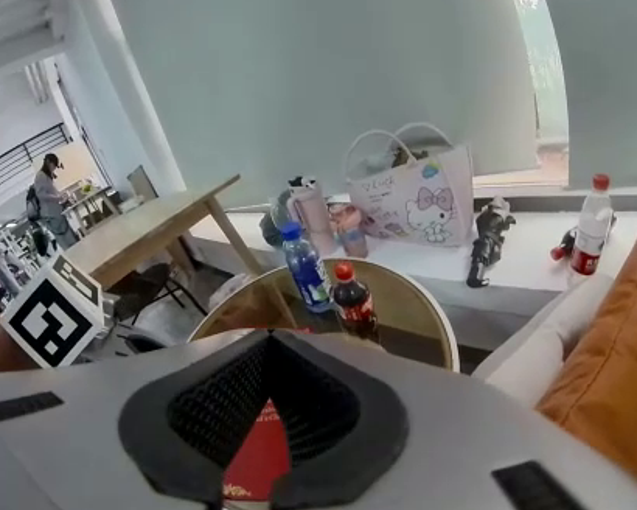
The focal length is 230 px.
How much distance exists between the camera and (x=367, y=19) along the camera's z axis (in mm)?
445

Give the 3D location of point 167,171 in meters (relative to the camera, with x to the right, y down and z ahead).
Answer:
(-0.977, -0.526, 1.252)

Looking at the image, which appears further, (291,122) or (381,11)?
(291,122)

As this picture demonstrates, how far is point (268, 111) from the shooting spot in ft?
2.542

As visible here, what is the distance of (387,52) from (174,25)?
961mm

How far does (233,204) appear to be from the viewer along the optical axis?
1.317 m

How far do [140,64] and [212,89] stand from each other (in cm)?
70.6

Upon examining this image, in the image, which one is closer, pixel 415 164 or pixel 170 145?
pixel 415 164

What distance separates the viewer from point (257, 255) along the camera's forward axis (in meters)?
1.044

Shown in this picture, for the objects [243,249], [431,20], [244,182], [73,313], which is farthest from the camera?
[244,182]

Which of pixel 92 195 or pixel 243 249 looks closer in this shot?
pixel 243 249

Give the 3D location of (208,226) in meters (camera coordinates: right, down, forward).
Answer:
(-0.740, -0.183, 1.469)

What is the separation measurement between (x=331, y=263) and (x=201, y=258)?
1.435 meters

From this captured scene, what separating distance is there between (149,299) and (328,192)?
3.244ft

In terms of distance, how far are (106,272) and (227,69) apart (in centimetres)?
86.3

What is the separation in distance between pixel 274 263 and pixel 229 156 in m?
0.592

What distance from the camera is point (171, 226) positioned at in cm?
58.9

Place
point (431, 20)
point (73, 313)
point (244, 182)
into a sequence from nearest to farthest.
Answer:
1. point (73, 313)
2. point (431, 20)
3. point (244, 182)

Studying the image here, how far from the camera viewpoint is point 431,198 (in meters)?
0.602

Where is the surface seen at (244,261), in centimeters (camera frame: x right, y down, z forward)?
(-29.2, 3.3, 91.2)

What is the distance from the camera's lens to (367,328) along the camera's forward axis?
0.436m

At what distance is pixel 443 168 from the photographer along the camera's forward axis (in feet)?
1.925

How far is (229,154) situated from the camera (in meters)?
1.040
